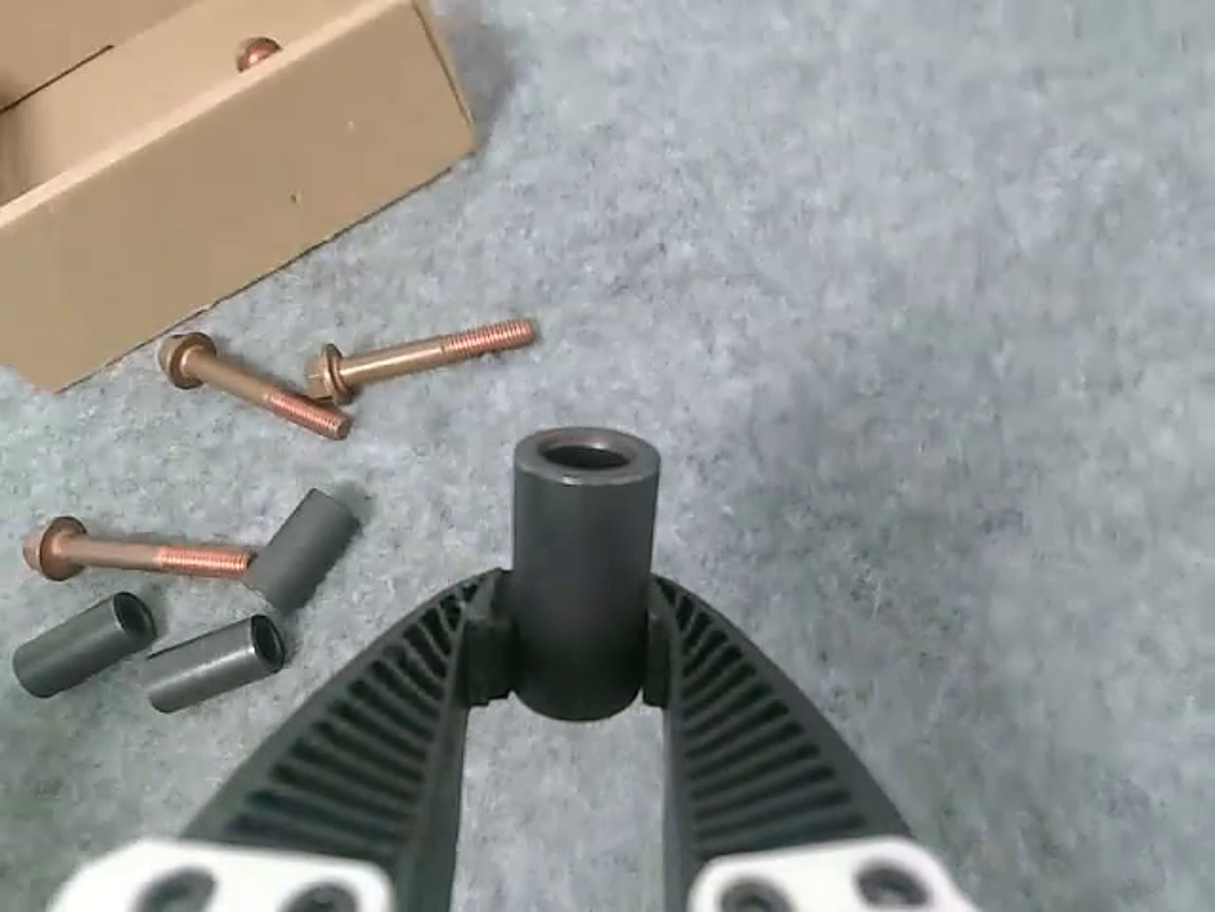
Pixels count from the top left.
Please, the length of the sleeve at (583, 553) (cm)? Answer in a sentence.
Judging from the image, the sleeve at (583, 553) is about 4.3 cm long.
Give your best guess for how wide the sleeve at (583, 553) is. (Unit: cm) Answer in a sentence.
The width across the sleeve at (583, 553) works out to 2.0 cm.
